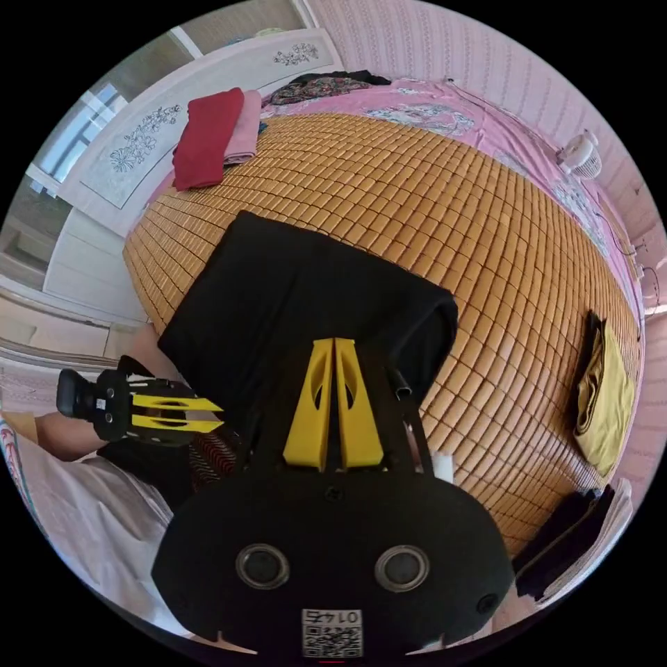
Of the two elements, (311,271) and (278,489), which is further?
(311,271)

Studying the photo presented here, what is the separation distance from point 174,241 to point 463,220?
627 mm

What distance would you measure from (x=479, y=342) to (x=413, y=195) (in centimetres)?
25.9

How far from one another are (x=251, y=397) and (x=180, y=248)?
39.6cm

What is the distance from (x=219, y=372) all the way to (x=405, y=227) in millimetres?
361

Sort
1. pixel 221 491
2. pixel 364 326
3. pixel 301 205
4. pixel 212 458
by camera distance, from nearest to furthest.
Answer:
pixel 221 491 < pixel 364 326 < pixel 301 205 < pixel 212 458

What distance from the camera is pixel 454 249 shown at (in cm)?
23.9

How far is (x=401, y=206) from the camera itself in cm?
26.4

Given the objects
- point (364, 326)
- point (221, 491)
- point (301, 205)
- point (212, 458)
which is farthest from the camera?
point (212, 458)

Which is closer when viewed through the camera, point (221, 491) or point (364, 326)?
point (221, 491)

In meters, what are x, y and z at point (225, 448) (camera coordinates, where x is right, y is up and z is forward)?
(-0.294, -0.288, 0.429)

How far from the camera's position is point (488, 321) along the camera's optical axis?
0.696ft

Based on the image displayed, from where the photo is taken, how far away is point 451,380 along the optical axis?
8.36 inches

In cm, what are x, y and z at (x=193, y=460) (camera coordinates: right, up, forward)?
(-33.0, -27.8, 33.2)

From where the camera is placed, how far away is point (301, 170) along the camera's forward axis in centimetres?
31.3

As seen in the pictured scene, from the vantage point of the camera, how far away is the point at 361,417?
7.1 cm

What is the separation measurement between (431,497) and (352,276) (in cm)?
24.9

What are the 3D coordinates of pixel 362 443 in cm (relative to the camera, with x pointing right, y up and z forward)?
(0.9, -3.6, 6.2)

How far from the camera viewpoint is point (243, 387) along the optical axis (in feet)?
0.85

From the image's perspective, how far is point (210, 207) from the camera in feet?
1.13

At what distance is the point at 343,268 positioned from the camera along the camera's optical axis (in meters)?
0.26

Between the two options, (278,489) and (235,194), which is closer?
(278,489)

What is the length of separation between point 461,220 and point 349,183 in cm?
20.7
